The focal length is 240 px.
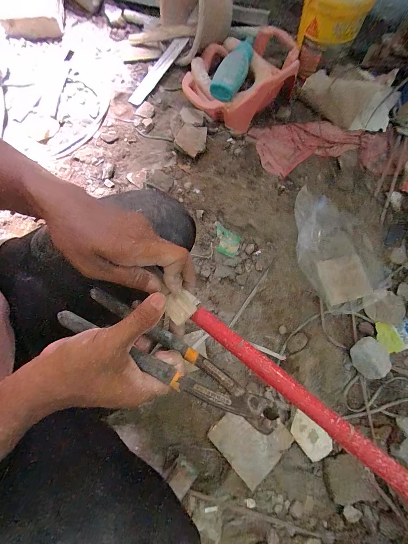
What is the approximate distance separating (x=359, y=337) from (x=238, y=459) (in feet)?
1.293

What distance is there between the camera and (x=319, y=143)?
0.688 m

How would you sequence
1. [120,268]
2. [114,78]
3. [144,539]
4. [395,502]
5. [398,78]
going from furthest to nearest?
[114,78], [398,78], [395,502], [144,539], [120,268]

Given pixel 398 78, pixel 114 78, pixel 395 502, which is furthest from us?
pixel 114 78

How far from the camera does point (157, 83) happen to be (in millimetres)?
855

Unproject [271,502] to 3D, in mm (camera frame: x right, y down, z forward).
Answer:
(141, 476, 493)

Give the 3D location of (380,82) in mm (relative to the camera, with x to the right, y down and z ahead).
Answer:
(463, -497, 623)

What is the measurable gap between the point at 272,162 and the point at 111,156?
1.686ft

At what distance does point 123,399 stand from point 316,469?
53.8 cm

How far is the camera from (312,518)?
1.579 feet

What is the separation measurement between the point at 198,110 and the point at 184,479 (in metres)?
0.995

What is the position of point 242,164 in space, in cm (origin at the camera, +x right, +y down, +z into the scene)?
(11.8, -33.0, 72.6)

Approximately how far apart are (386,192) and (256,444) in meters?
0.738

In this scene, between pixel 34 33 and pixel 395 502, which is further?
pixel 34 33

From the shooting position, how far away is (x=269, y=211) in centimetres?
66.8

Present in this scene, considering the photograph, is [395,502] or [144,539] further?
[395,502]

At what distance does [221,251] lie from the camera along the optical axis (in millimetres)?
643

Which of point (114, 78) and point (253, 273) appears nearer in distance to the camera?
point (253, 273)

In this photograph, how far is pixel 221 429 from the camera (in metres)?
0.543

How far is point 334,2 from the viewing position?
57.6 centimetres

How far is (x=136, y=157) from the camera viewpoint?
762mm

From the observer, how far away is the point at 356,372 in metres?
0.552

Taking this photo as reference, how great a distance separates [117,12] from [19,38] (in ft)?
1.246
